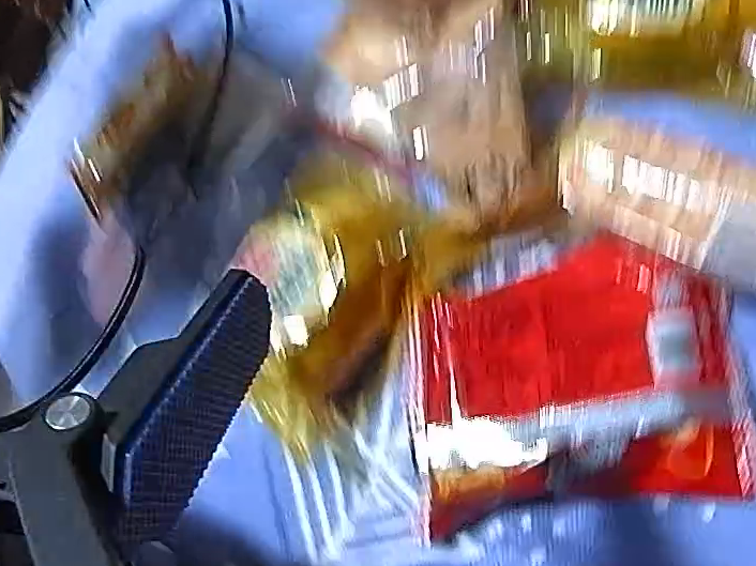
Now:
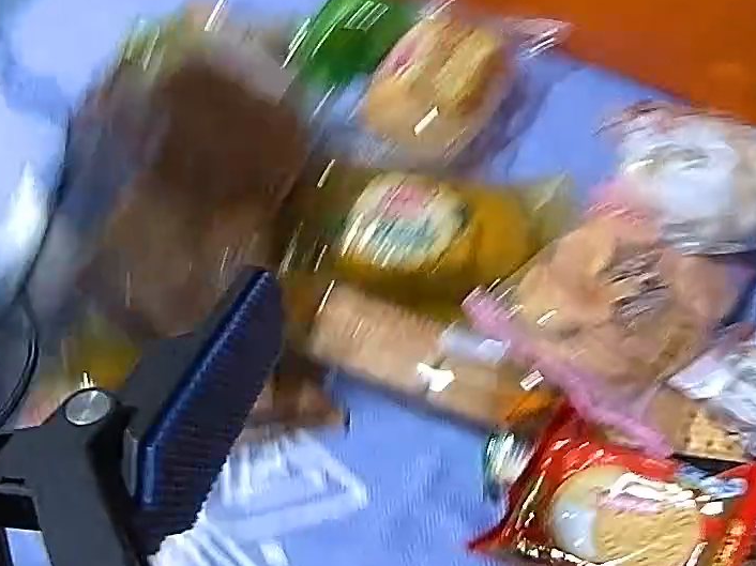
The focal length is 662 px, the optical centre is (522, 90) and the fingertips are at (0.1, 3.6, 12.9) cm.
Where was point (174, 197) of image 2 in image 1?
[396, 7]
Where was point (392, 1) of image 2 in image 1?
out of view
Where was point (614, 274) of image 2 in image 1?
out of view
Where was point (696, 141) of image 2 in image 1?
out of view
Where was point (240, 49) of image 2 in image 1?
out of view
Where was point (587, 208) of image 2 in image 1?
out of view
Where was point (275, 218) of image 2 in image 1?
[513, 9]
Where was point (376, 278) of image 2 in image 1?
[632, 52]
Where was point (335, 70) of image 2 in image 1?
out of view
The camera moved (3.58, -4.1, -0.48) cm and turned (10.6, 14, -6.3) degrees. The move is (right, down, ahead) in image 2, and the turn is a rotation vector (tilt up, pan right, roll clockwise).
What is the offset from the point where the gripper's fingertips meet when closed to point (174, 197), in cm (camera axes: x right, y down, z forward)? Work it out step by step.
In image 1: (396, 7)
Lens distortion: too large to triangulate
Depth ≈ 25.0 cm
Right of the camera ≈ -14.7 cm
Down from the camera ≈ 4.5 cm
Offset = (right, down, depth) - fingertips = (-14.7, 4.5, 25.0) - (0.1, 3.6, 12.9) = (-14.8, 0.9, 12.1) cm
Is that point where the fingertips would close? no
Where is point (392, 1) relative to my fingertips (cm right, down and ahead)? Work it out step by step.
In image 1: out of view, so can't triangulate
Depth ≈ 32.3 cm
Right of the camera ≈ -6.5 cm
Down from the camera ≈ -4.4 cm
Offset = (right, down, depth) - fingertips = (-6.5, -4.4, 32.3) - (0.1, 3.6, 12.9) = (-6.6, -8.0, 19.4) cm
Is that point where the fingertips would close? no
